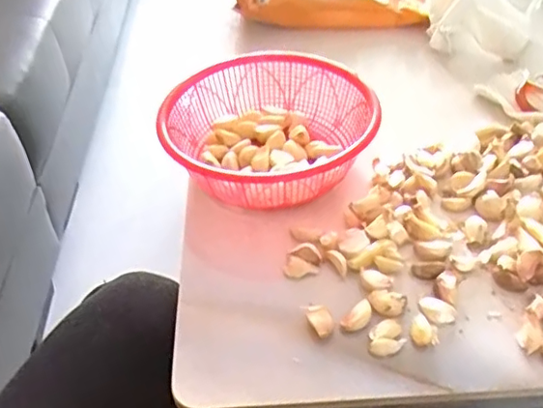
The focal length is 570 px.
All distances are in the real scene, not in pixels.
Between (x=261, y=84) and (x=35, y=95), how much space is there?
663 millimetres

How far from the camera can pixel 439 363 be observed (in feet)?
1.19

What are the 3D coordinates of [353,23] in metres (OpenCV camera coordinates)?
(0.095, -0.209, 0.663)

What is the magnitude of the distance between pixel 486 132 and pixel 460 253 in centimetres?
13.4

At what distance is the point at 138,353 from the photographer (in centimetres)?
43.3

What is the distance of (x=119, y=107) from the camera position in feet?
4.55

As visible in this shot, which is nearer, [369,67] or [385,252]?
[385,252]

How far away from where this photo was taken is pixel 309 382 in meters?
0.35

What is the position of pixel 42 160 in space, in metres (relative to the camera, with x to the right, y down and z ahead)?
(-0.430, -0.081, 1.071)

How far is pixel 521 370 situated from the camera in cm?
35.0

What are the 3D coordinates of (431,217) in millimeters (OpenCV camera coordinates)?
(122, 10, 435)

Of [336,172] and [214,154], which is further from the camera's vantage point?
[214,154]

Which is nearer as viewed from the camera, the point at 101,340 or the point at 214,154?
the point at 101,340

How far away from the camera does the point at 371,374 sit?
0.36 m

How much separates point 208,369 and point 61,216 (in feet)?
2.88

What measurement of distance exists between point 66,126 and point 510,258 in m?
0.98

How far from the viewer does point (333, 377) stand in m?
0.35

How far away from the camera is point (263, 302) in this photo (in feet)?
1.30

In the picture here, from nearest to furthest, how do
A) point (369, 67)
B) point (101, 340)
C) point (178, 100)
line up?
point (101, 340) < point (178, 100) < point (369, 67)

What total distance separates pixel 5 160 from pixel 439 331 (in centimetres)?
68.3

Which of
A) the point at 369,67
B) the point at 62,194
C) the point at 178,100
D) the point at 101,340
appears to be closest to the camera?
the point at 101,340

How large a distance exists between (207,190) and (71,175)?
0.82 m

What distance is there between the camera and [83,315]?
40.3 centimetres
